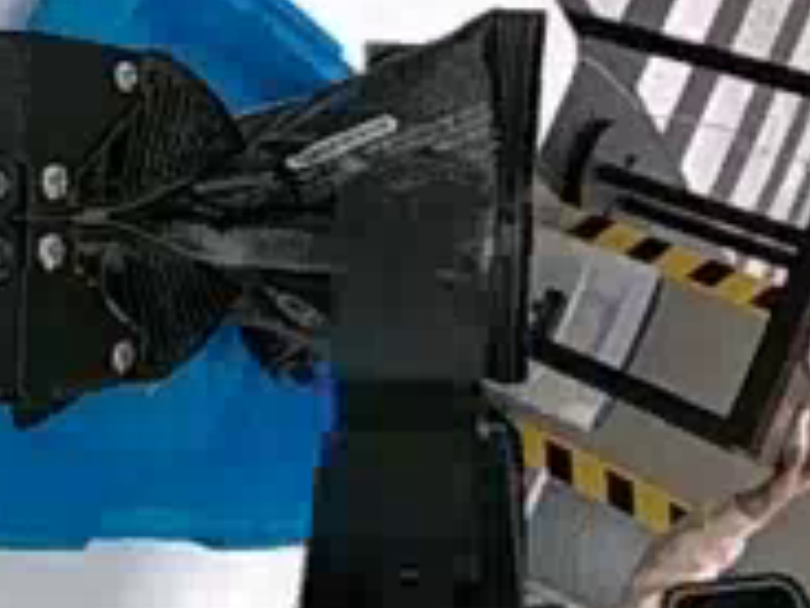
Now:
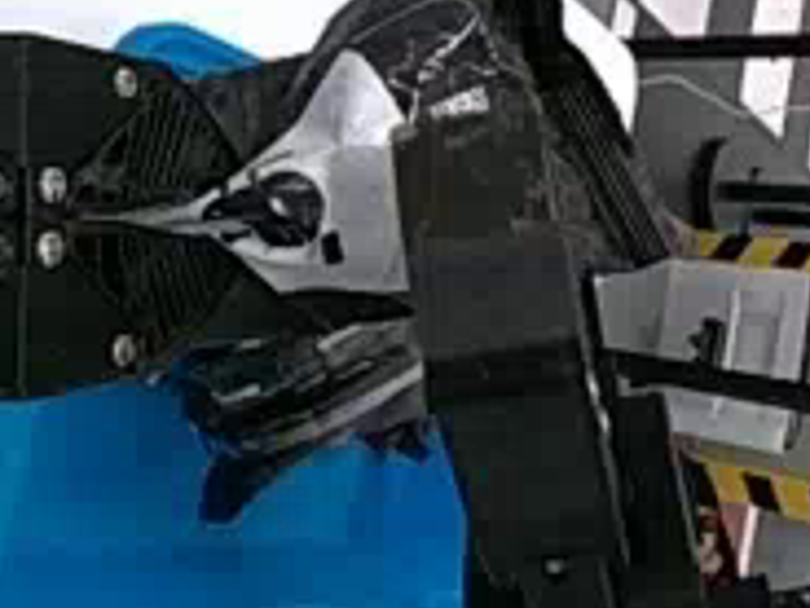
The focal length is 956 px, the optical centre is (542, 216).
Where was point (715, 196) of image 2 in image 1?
[589, 174]
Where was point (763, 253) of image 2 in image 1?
[619, 239]
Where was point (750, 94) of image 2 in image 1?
[646, 89]
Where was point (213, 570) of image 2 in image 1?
[81, 459]
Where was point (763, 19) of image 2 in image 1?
[676, 20]
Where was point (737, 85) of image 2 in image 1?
[637, 77]
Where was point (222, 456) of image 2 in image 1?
hidden
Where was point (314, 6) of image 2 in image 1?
out of view
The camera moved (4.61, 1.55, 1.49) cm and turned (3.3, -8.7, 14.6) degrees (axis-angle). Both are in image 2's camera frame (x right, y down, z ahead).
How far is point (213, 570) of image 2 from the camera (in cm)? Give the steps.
Same point in image 1: (81, 459)
Lens distortion: small
With the camera's turn undone = (81, 459) rotated by (-3.3, 8.7, -14.6) degrees = (319, 591)
Disparity in x = 319 − 213 = 106 px
Pixels from centre = 319 − 542 = -223 px
Depth = (focal length × move right − pixels from centre × move ahead) / disparity = (956 × 4.61 − (-223) × 1.49) / 106 = (4407.16 − (-332.27)) / 106 = 4739.43 / 106 = 44.7 cm
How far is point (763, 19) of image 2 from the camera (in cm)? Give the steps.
Same point in image 1: (676, 20)
Lens distortion: small
With the camera's turn undone = (676, 20) rotated by (-3.3, 8.7, -14.6) degrees = (776, 25)
Disparity in x = 776 − 763 = 13 px
Pixels from centre = 776 − 542 = 234 px
Depth = (focal length × move right − pixels from centre × move ahead) / disparity = (956 × 4.61 − 234 × 1.49) / 13 = (4407.16 − 348.66) / 13 = 4058.5 / 13 = 312.2 cm
